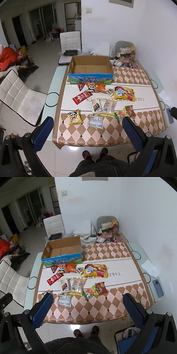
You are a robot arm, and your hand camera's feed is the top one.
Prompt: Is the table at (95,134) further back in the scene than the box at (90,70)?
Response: nope

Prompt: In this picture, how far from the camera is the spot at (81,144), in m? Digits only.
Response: 0.408

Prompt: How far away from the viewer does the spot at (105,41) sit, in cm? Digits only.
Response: 126.7

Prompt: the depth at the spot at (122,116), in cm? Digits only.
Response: 48.7

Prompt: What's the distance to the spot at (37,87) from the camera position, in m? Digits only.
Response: 1.517

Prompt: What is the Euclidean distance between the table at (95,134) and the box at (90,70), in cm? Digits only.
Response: 53.7

